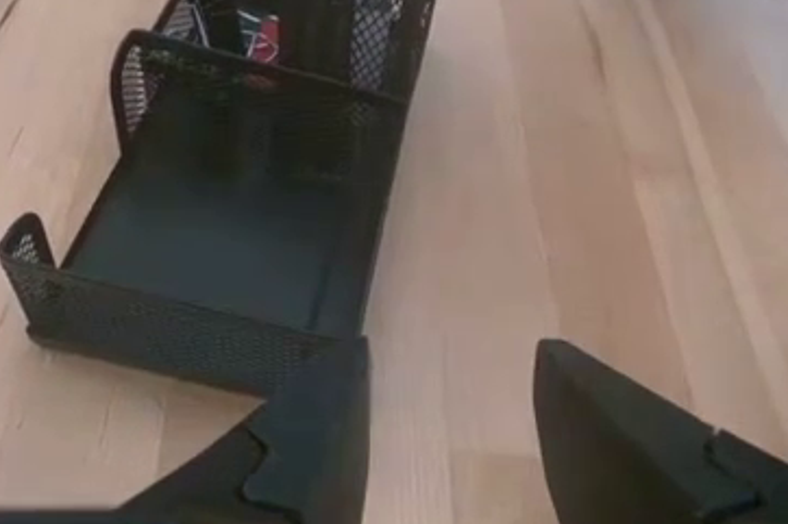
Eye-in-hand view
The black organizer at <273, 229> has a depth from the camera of 267 mm.
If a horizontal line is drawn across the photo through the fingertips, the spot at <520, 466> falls below it.
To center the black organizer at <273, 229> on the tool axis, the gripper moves 54 mm to the left and 23 mm down.
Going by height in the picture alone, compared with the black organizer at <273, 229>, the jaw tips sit lower.
